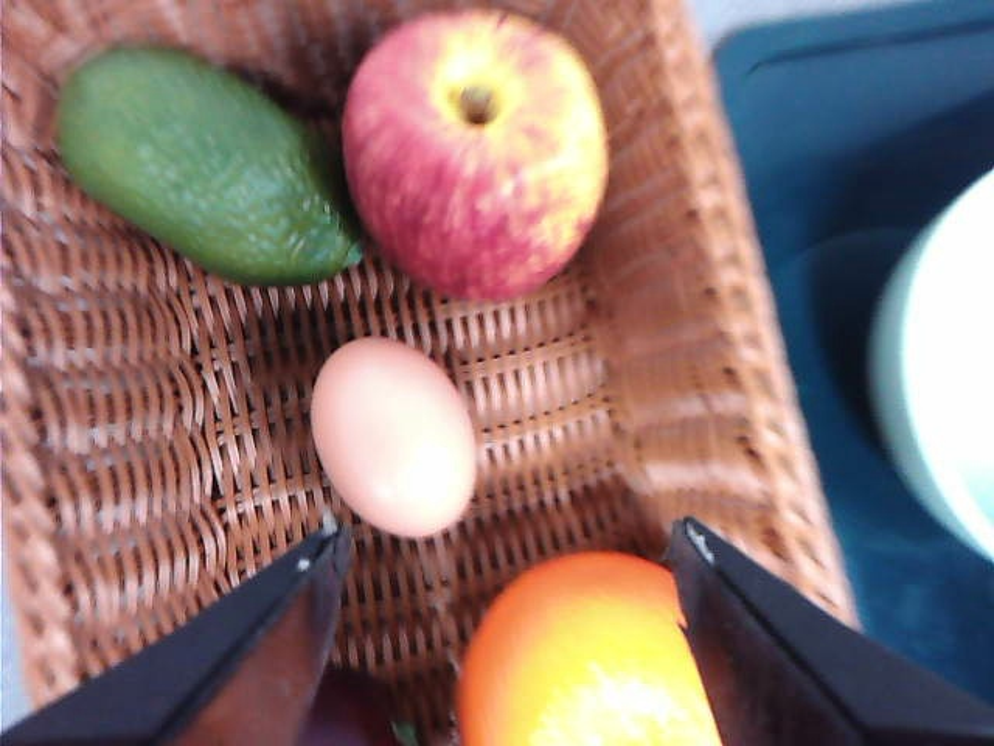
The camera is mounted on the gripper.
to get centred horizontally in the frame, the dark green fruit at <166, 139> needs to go right.
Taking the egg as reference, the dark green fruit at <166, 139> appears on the left side in the photo.
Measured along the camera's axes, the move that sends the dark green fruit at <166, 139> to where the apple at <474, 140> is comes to 7.7 cm to the right, 0.3 cm down and 1.0 cm back.
